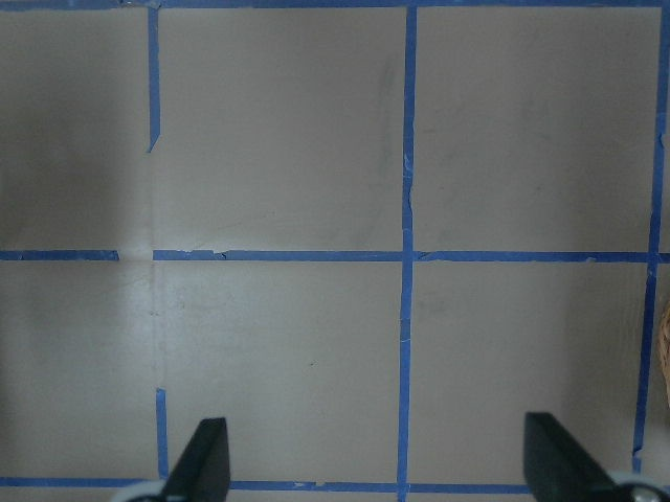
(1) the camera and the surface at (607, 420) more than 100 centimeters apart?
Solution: No.
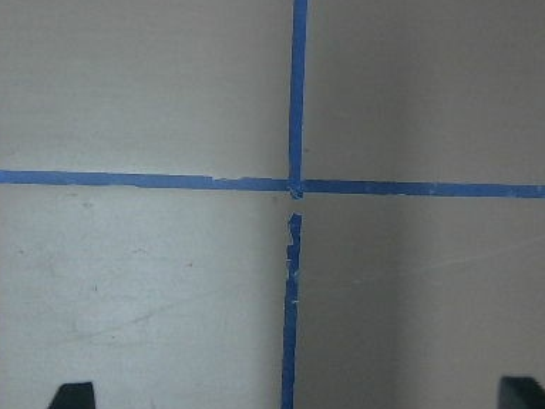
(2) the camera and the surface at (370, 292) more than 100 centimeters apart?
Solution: No.
